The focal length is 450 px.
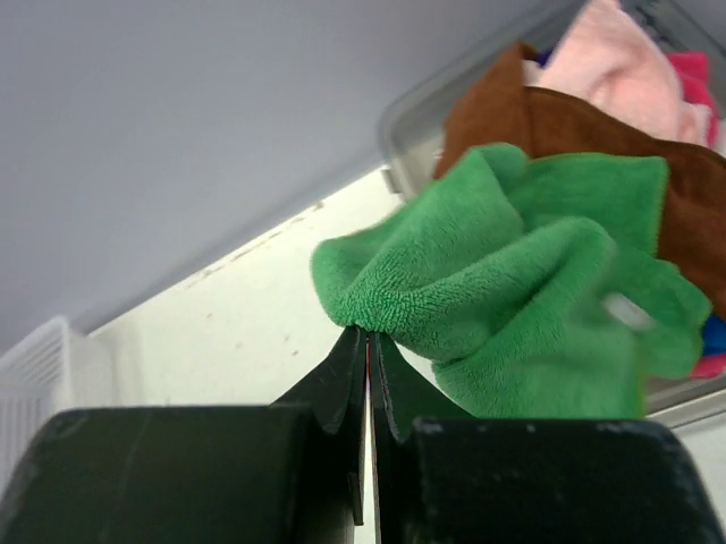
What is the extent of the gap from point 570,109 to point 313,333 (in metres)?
0.400

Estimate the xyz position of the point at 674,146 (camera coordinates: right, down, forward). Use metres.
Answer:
(0.230, -0.101, 0.335)

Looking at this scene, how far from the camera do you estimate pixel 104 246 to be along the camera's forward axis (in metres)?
0.651

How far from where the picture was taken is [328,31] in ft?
1.478

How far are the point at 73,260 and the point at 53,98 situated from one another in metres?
0.299

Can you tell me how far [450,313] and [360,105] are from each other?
1.511 feet

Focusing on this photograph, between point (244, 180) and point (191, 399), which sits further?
point (191, 399)

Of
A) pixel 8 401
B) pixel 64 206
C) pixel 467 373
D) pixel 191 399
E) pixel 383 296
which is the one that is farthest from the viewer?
pixel 8 401

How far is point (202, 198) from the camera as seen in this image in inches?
24.33

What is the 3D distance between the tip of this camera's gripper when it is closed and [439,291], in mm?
28

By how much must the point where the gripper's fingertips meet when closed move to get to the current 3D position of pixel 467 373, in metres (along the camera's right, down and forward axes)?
(0.036, 0.017, 0.014)

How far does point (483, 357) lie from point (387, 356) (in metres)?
0.068

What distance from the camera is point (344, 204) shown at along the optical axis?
0.640 m

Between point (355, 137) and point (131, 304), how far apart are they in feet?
1.701

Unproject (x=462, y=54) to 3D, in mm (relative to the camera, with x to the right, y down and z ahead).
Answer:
(105, -261, 515)

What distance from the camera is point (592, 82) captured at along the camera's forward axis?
376 mm

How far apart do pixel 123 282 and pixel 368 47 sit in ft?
1.815

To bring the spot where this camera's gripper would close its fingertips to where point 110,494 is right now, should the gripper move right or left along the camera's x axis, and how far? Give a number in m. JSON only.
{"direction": "left", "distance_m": 0.016}

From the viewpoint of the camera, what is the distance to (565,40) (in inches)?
15.67

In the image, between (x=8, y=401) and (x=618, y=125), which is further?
(x=8, y=401)

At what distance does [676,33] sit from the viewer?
407mm

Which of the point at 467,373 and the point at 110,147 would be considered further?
the point at 110,147

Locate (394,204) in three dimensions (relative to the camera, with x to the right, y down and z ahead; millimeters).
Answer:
(30, -100, 599)

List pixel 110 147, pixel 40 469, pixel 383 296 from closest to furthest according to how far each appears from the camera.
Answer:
pixel 40 469, pixel 383 296, pixel 110 147

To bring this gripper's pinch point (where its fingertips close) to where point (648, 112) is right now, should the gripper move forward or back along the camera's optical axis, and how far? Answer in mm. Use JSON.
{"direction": "forward", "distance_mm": 203}

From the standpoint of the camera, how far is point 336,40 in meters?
0.461

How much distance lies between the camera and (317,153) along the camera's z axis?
598 millimetres
